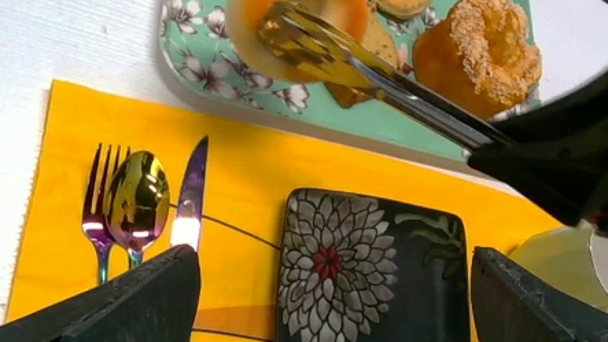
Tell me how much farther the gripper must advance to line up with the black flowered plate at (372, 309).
Still 13.4 centimeters.
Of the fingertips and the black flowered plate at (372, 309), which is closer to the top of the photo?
The fingertips are closer to the top edge than the black flowered plate at (372, 309).
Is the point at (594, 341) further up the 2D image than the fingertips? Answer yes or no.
No.
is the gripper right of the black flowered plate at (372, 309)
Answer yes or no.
no
